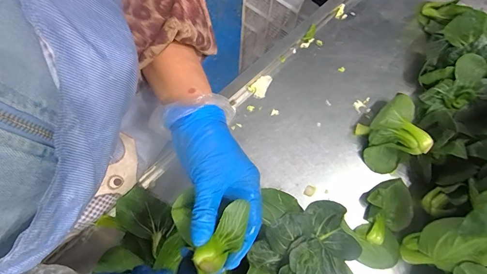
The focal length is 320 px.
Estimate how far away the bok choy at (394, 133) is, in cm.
44.0
